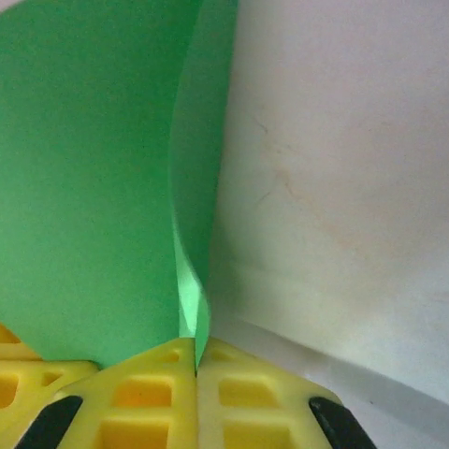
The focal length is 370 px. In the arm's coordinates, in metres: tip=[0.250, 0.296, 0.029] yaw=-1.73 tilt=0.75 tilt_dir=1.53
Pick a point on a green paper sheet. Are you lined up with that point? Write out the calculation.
Green paper sheet: pixel (39, 142)
Going straight down, the gripper lands at: (237, 319)
Gap right in the picture ≈ -0.034 m
Gap up in the picture ≈ 0.052 m
Picture right, in the arm's axes = (cos(yaw), sin(yaw)) = (cos(-1.73), sin(-1.73)) = (-0.159, -0.987)
Picture up, in the arm's axes = (-sin(yaw), cos(yaw)) = (0.987, -0.159)
Move = gap right * picture right + gap up * picture up = -0.034 * (-0.159, -0.987) + 0.052 * (0.987, -0.159) = (0.057, 0.025) m
New position = tip + move = (0.250, 0.296) + (0.057, 0.025) = (0.307, 0.321) m
Distance to move = sqrt(0.057^2 + 0.025^2) = 0.062 m
Lined up (within 0.02 m)? 0.062 >= 0.02, so no
